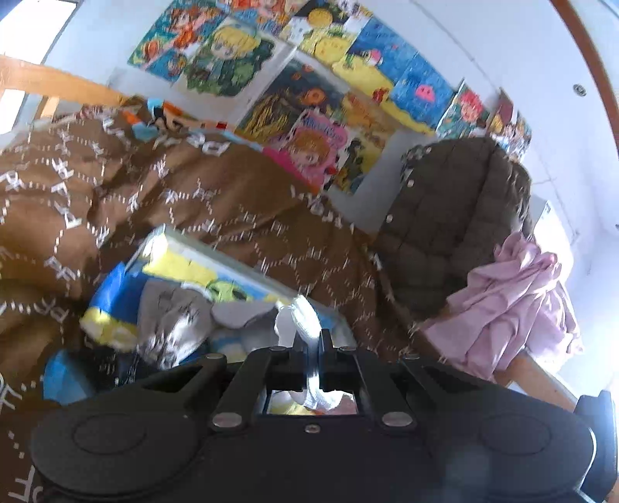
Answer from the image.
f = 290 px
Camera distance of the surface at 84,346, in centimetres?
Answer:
17.0 centimetres
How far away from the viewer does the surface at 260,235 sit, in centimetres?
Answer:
54.3 centimetres
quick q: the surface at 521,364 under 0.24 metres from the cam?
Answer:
No
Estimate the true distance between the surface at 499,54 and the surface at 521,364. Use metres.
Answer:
1.591 metres
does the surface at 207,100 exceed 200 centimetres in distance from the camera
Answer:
No
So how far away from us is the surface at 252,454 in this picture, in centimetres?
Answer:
5.0 centimetres
